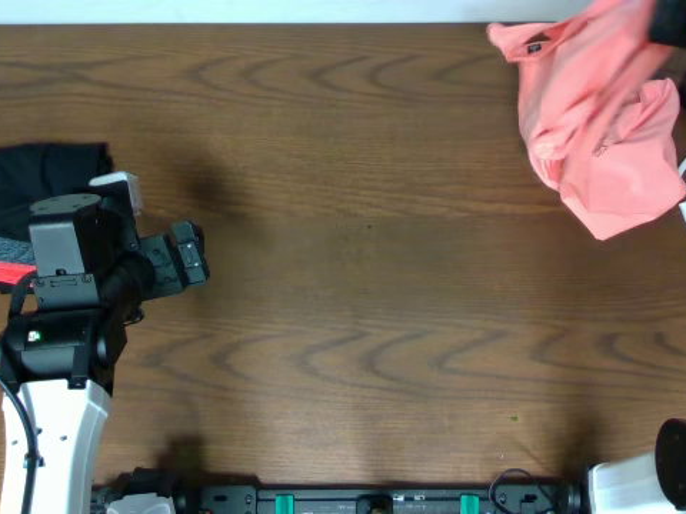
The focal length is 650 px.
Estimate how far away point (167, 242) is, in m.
0.646
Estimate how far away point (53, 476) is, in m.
0.445
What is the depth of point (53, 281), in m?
0.530
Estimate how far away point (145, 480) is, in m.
0.701
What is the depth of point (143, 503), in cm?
66.1
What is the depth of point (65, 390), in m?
0.471
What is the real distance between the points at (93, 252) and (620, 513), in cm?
54.2
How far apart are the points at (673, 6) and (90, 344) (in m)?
0.538
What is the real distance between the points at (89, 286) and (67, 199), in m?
0.085
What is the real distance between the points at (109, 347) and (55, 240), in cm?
9.6
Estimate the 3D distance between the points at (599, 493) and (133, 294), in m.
0.502
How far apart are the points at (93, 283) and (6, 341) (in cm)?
7.8
